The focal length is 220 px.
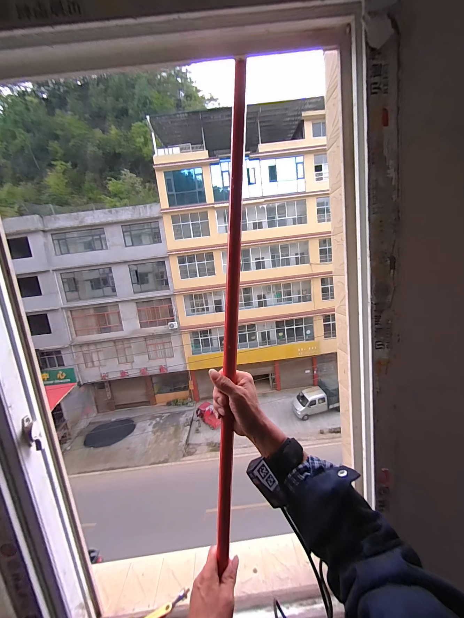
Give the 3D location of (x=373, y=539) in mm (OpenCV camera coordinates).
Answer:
(174, 284, 276)

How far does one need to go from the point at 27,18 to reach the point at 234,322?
525mm

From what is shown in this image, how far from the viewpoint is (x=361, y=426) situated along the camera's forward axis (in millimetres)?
455

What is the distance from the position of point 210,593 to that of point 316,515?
0.244 metres

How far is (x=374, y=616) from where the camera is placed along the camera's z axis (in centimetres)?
22.7

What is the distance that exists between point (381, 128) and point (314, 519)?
0.575 metres

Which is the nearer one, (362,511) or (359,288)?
(362,511)

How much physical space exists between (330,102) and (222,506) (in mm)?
865

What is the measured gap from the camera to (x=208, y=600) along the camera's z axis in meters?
0.362

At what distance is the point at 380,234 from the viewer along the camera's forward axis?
35.9 cm

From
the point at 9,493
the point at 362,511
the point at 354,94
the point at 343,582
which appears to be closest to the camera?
the point at 343,582

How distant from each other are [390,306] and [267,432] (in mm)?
297

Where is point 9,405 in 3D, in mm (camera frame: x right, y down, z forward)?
(-391, 170, 394)

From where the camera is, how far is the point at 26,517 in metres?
0.423

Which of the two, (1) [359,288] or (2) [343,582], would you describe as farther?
(1) [359,288]

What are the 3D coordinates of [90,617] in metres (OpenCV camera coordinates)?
(-0.322, 0.705, 0.512)

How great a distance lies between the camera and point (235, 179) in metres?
0.393

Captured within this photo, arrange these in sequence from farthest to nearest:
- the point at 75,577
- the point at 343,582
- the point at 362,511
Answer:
1. the point at 75,577
2. the point at 362,511
3. the point at 343,582

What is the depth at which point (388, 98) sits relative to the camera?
329 mm

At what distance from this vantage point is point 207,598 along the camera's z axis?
14.30 inches

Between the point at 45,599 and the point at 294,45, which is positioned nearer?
the point at 294,45

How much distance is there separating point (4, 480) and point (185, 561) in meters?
0.582

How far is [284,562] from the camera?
632mm
